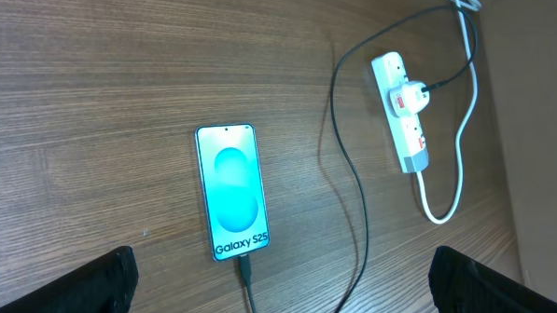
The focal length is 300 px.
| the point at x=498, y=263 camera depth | 27.1 in |
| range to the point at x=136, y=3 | 12.2 in |
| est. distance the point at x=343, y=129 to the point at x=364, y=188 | 3.8 in |
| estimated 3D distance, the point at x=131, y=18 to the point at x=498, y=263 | 33.8 in |
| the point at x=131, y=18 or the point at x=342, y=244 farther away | the point at x=342, y=244 |
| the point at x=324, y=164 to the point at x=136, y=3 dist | 11.4 in |
